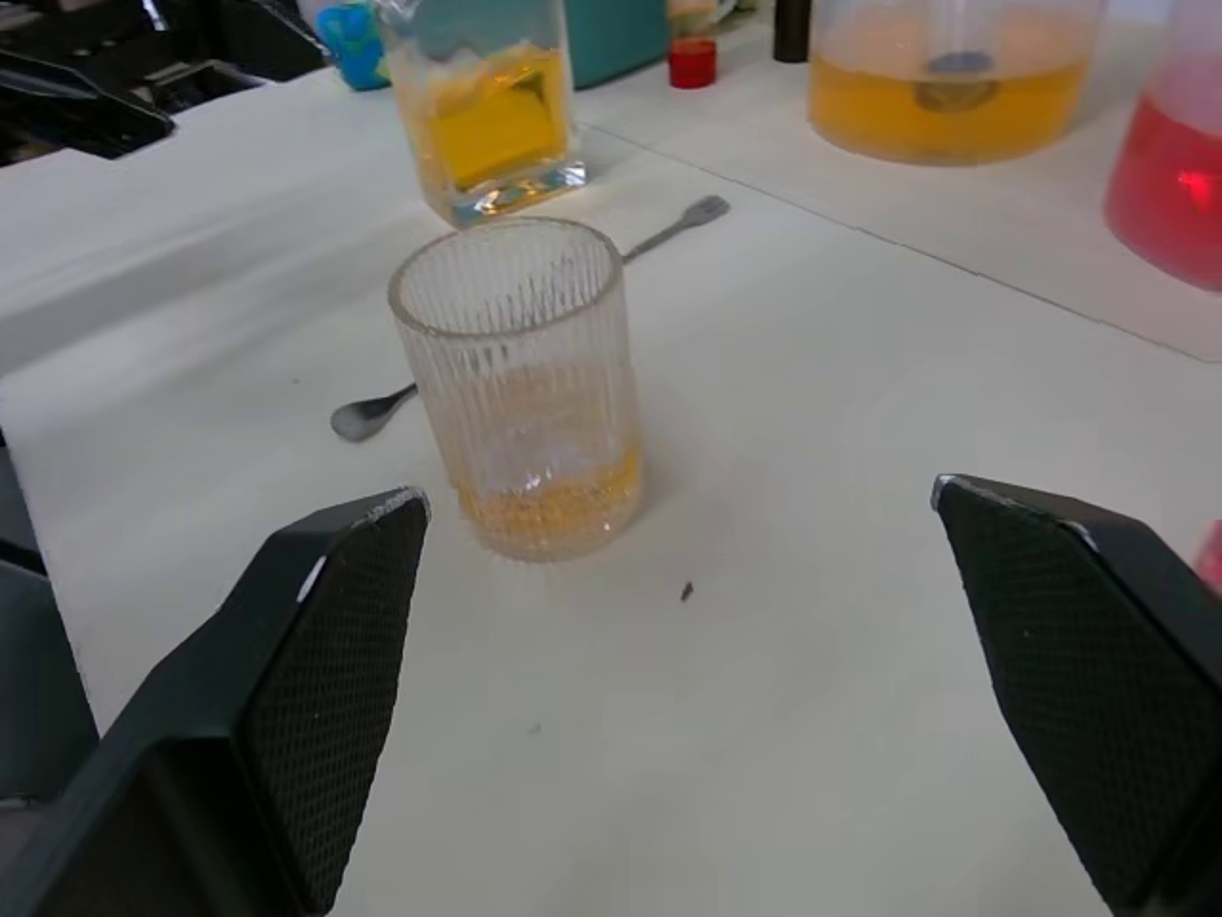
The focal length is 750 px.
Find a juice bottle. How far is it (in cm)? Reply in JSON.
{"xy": [919, 81], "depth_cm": 42.6}
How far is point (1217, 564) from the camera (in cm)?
21.7
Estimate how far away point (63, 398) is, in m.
0.348
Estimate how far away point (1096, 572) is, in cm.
7.0
